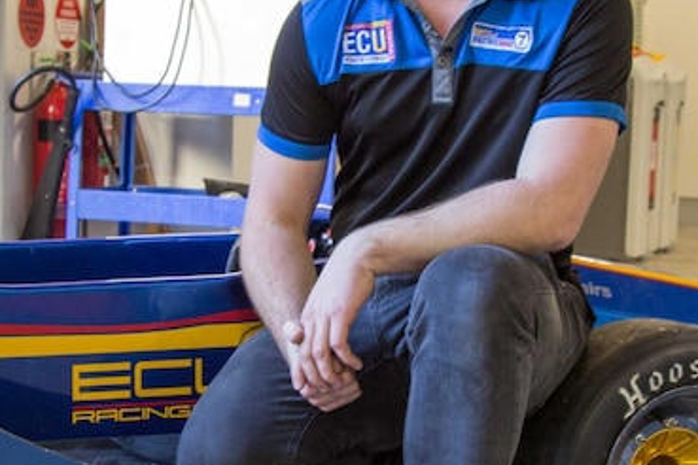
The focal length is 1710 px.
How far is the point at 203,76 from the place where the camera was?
538 centimetres

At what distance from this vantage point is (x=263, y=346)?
2545mm

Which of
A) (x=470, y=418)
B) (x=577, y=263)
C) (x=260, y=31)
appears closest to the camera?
(x=470, y=418)

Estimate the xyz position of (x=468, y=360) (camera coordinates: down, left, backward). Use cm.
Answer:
(17, -16, -229)

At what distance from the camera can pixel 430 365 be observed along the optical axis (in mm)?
2314

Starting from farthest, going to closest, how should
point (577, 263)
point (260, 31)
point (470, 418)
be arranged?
point (260, 31), point (577, 263), point (470, 418)

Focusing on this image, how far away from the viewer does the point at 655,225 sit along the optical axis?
891cm

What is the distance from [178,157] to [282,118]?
3.58 meters

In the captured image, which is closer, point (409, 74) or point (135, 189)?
point (409, 74)

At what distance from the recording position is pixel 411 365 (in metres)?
2.37

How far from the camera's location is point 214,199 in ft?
16.9

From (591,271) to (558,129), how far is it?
67cm

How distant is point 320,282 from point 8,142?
3.31 meters

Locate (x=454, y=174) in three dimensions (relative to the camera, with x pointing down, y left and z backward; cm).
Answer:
(-9, -16, -263)

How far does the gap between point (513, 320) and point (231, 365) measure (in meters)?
0.47

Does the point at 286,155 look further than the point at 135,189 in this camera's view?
No

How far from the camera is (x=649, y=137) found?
849 centimetres

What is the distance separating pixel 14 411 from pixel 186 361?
27 centimetres

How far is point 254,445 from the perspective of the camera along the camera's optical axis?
2.46 meters

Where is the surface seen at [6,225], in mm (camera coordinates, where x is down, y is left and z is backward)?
(-22, 1115, -5601)

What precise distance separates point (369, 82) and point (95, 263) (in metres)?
0.65

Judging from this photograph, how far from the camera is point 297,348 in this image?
2.40 m

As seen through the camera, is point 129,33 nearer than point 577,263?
No
